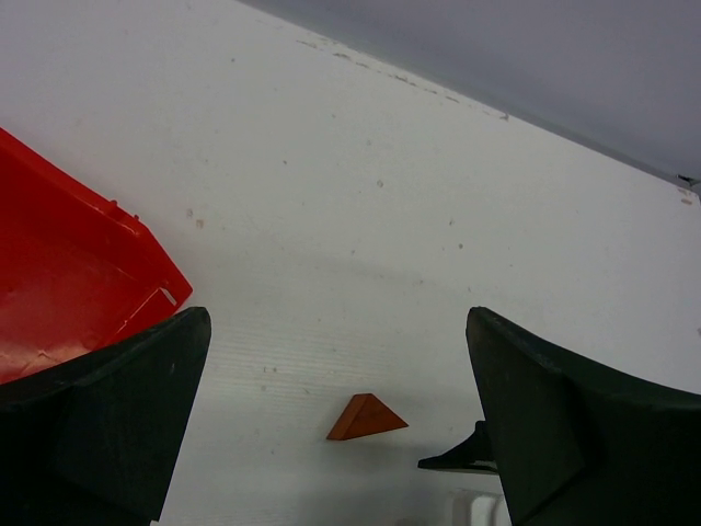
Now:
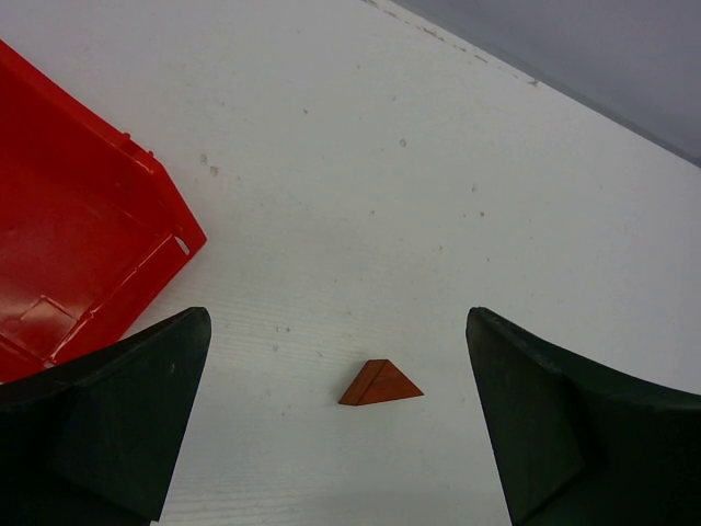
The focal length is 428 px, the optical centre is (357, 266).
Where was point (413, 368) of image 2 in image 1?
[399, 400]
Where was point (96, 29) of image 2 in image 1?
[89, 102]
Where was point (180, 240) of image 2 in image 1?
[167, 292]
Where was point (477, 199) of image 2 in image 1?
[454, 233]
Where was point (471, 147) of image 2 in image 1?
[447, 183]
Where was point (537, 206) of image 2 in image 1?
[515, 234]
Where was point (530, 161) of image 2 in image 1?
[506, 192]
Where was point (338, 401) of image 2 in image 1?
[326, 437]
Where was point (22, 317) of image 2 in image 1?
[22, 372]
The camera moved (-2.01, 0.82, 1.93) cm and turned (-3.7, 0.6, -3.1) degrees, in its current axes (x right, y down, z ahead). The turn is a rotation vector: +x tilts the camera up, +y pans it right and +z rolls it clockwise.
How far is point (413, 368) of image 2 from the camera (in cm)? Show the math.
Match in image 1: (399, 400)
Lens distortion: small
Without the rotation = (399, 400) rotated by (3.7, -0.6, 3.1) degrees = (387, 372)
Disparity in x = 387 - 413 = -26 px
Pixels from centre = 387 - 357 = 30 px
Depth = (focal length * move right - pixels from centre * move ahead) / disparity = (428 * (-2.01) - 30 * 1.93) / (-26) = (-860.28 - 57.9) / (-26) = -918.18 / (-26) = 35.3 cm
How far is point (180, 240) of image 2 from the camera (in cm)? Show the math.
Match in image 1: (167, 292)
Lens distortion: small
Without the rotation = (167, 292) rotated by (3.7, -0.6, 3.1) degrees = (161, 254)
Disparity in x = 161 - 180 = -19 px
Pixels from centre = 161 - 357 = -196 px
Depth = (focal length * move right - pixels from centre * move ahead) / disparity = (428 * (-2.01) - (-196) * 1.93) / (-19) = (-860.28 - (-378.28)) / (-19) = -482 / (-19) = 25.4 cm
